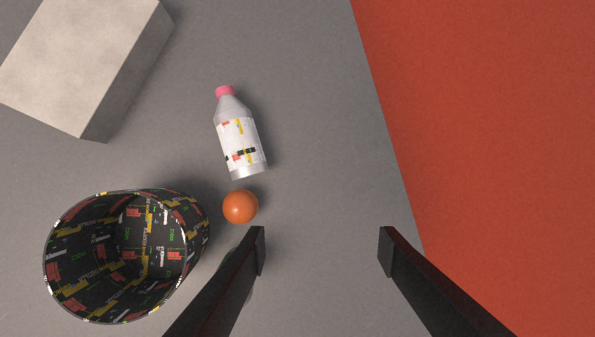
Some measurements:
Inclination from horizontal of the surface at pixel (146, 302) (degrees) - 89°
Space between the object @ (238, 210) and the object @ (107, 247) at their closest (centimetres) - 3.3 cm
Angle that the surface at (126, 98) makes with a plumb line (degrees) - 0°
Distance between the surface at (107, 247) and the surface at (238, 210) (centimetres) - 21.3 cm
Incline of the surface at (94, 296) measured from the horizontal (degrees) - 89°
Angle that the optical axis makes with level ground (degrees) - 83°
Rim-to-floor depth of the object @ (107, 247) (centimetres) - 10.4 cm
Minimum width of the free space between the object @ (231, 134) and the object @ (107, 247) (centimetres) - 6.9 cm
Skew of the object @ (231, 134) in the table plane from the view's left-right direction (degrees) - 72°
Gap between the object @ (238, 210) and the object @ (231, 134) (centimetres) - 1.5 cm
